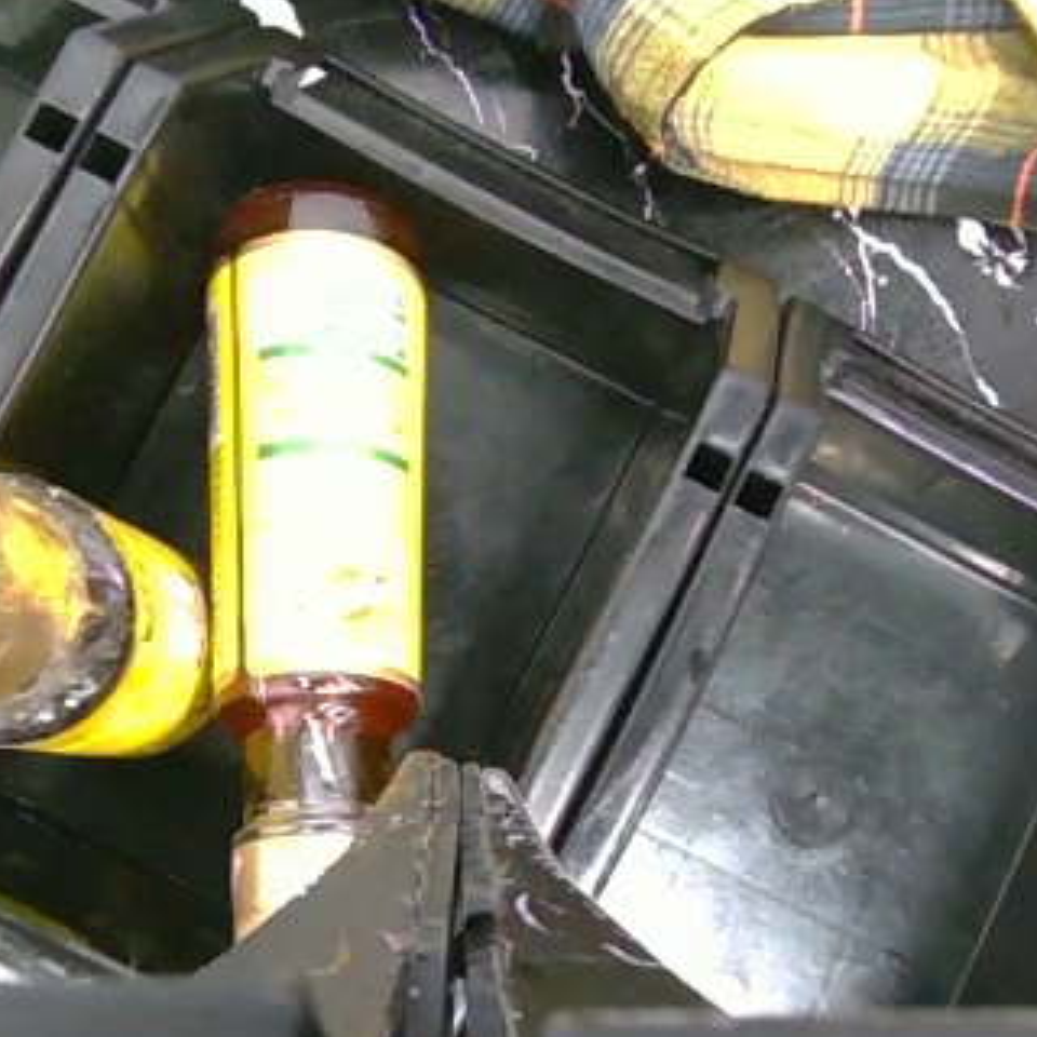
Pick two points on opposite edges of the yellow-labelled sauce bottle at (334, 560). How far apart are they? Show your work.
Real span ≈ 3.8 cm
Edges: (212, 560), (422, 560)
Apparent span = 422 − 212 = 210 px
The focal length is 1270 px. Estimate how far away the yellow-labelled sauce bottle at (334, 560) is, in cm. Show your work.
Distance = focal length × real span / apparent span = 1270 × 3.8 / 210 = 23.0 cm
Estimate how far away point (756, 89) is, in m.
0.26
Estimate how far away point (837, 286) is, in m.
0.29
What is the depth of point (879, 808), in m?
0.29
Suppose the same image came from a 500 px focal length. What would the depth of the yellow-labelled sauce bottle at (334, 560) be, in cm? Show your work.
Distance = focal length × real span / apparent span = 500 × 3.8 / 210 = 9.0 cm
